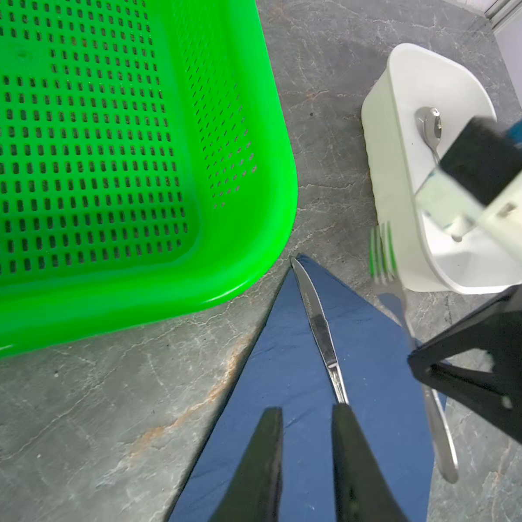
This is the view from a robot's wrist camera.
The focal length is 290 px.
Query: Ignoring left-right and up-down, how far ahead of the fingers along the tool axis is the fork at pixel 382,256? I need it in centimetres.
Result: 21.1 cm
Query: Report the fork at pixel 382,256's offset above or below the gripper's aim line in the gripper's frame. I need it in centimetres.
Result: Down: 4.9 cm
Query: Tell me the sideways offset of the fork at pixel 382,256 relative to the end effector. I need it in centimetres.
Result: Right: 8.7 cm
